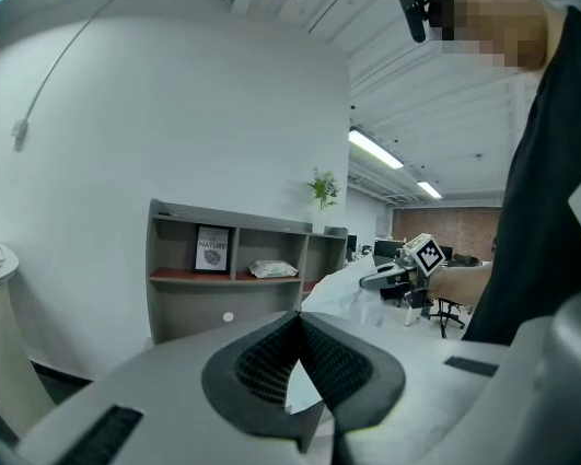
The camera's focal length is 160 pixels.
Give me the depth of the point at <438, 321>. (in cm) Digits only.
214.0
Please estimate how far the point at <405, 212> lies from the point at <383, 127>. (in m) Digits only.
3.822
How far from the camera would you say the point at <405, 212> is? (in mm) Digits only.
4748
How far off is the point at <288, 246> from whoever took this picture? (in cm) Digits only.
85.8
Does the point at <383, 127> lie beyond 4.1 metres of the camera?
no
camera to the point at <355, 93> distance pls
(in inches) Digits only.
58.2
